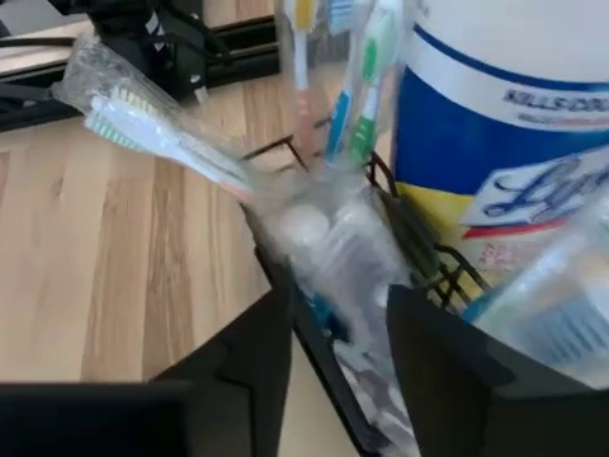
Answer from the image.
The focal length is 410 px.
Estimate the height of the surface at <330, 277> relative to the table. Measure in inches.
3.6 inches
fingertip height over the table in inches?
6.4 inches
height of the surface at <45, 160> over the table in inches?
0.0 inches
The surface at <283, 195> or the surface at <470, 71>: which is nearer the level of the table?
the surface at <283, 195>
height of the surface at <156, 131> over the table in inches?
6.2 inches
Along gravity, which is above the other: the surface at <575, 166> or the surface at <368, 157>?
the surface at <575, 166>
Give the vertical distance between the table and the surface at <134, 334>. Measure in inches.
0.0 inches
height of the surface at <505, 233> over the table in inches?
3.9 inches
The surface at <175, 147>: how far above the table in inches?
5.9 inches
